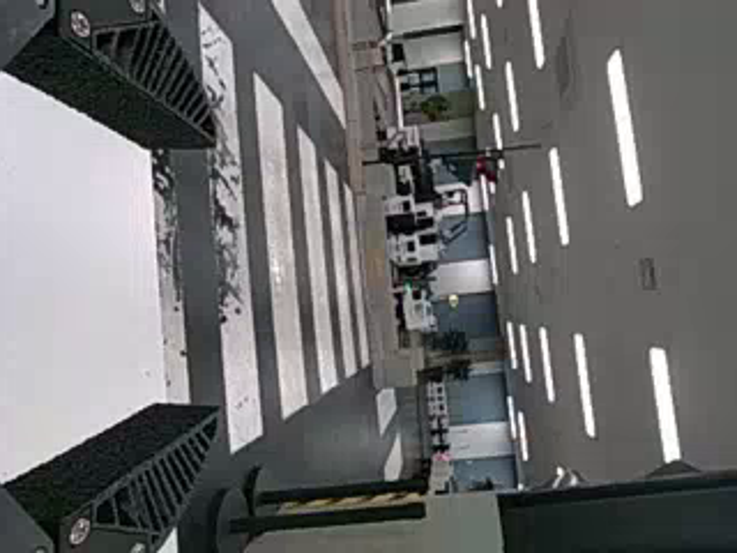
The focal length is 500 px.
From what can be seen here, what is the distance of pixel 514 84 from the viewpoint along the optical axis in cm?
837.3

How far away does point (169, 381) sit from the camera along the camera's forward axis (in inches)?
76.77

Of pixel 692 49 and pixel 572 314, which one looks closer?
pixel 692 49

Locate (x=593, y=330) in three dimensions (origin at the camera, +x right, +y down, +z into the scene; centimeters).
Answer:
(255.2, 61.6, 551.6)

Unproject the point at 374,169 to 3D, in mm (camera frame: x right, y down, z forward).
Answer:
(89, -1468, 6859)

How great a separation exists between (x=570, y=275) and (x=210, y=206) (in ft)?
16.650

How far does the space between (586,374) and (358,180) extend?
3.785 metres

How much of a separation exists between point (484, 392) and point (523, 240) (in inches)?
245.14

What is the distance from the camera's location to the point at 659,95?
10.858 feet

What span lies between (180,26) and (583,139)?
419.1 cm

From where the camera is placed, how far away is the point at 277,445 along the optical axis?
2.995m

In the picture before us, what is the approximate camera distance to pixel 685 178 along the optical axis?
3088mm

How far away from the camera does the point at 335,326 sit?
474.5 cm

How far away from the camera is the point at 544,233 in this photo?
24.275 feet

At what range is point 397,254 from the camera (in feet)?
30.784

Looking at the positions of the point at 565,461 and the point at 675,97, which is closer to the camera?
the point at 675,97

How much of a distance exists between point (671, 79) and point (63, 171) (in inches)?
145.94

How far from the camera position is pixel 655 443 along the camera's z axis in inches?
157.63

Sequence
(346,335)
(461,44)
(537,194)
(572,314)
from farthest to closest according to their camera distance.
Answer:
(461,44)
(537,194)
(572,314)
(346,335)

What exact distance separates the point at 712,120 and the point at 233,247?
9.105 ft

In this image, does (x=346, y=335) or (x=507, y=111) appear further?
(x=507, y=111)

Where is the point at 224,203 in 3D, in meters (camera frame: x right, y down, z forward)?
(-0.741, -0.377, 2.645)

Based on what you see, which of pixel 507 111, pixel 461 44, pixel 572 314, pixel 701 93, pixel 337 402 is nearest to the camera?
pixel 701 93
